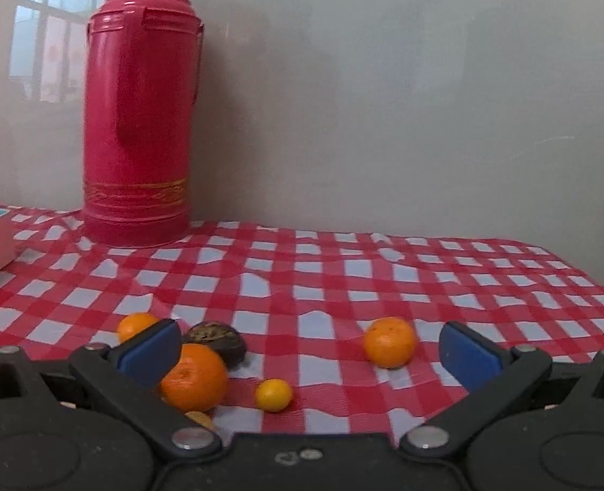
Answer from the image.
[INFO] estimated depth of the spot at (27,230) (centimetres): 44.9
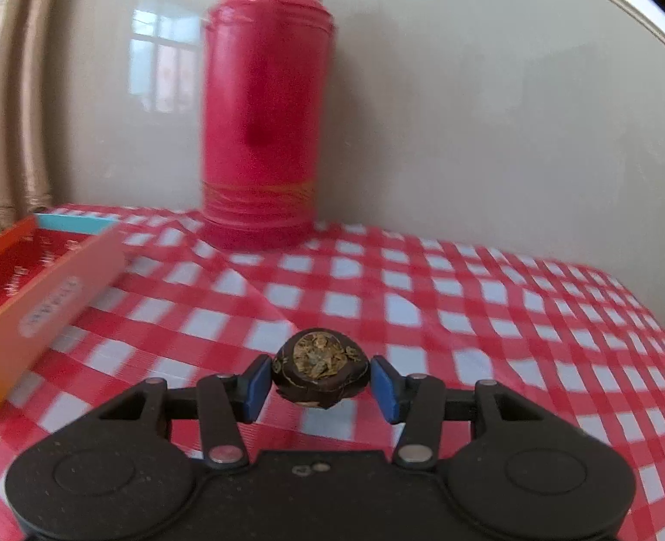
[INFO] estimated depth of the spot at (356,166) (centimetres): 44.6
